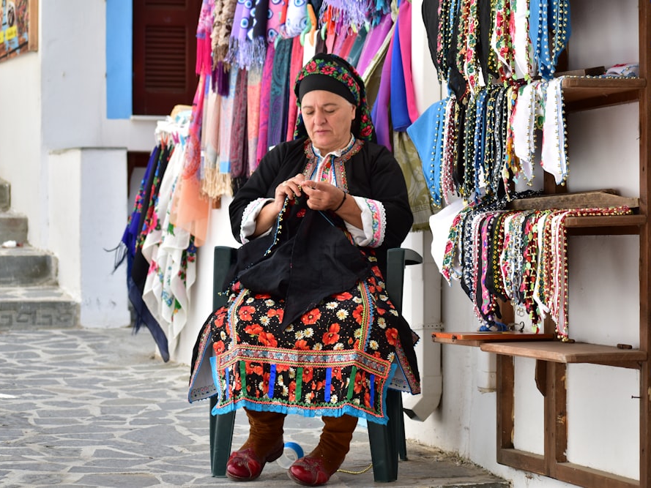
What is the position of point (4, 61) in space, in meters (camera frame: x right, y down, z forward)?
(-3.07, -1.75, 17.38)

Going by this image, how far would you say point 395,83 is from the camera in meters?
6.94

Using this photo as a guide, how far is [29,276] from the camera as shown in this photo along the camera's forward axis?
15103mm

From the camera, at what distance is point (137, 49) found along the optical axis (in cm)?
1597

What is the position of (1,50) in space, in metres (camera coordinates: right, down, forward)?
(-3.10, -1.85, 17.42)

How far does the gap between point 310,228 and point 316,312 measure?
45cm

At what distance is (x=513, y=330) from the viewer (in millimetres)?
5993

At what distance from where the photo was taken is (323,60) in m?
6.32

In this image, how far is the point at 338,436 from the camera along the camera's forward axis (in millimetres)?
5806

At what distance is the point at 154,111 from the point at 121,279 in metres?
2.59

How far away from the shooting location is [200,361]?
19.8 feet

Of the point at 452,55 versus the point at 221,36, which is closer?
the point at 452,55

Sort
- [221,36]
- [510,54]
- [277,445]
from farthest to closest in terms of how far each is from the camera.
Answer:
[221,36], [277,445], [510,54]

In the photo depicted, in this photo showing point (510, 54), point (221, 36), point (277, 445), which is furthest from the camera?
point (221, 36)

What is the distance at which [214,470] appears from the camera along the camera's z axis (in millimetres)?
6001

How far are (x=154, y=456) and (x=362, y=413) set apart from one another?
4.29 ft

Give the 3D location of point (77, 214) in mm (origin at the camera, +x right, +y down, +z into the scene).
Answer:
(-1905, -225, 13947)

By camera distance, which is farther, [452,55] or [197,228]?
[197,228]

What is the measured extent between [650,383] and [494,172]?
0.81m

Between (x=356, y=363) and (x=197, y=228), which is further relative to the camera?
(x=197, y=228)

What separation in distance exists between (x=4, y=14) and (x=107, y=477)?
11.8m

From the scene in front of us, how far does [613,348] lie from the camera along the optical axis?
509 centimetres

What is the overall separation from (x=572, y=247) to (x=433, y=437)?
1.59 metres
